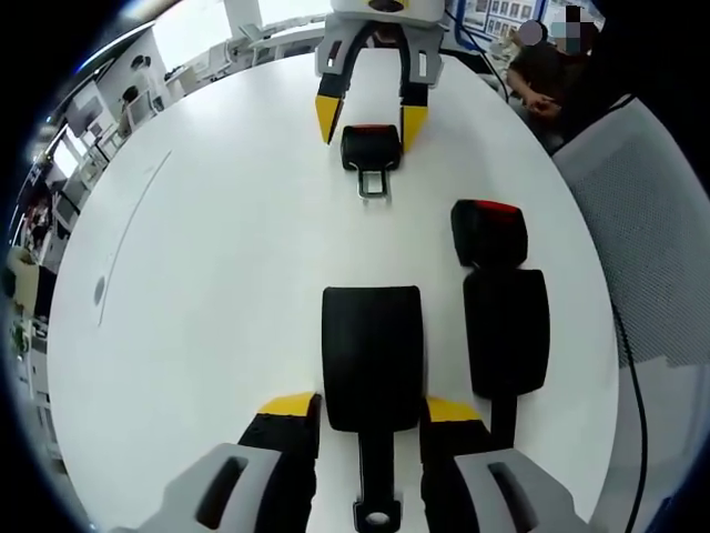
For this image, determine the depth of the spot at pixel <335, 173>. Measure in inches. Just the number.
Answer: 7.2
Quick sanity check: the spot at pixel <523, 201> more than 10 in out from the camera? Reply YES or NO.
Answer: NO
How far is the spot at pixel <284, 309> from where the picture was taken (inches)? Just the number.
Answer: 5.7
